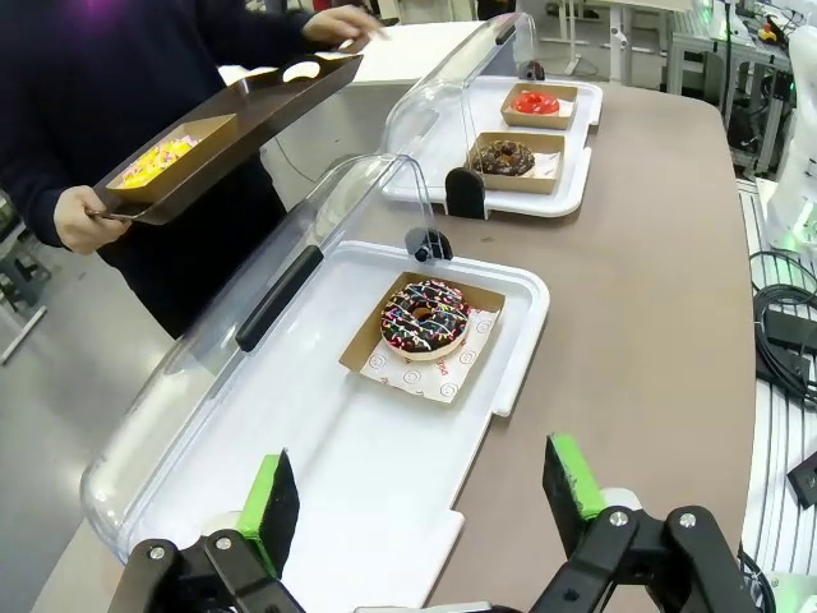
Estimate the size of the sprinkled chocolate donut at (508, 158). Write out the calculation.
True span ≈ 9.3 cm
Opposite edges: (472, 158), (534, 158)
Span in the image = 534 - 472 = 62 px
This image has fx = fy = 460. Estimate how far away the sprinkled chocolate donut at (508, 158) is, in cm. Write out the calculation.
Distance = focal length × true span / span in the image = 460 × 9.3 / 62 = 69.0 cm
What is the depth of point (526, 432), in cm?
41.4
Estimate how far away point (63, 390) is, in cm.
182.4
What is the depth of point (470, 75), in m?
0.544
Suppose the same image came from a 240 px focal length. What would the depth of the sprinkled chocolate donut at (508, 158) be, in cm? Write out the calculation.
Distance = focal length × true span / span in the image = 240 × 9.3 / 62 = 36.0 cm
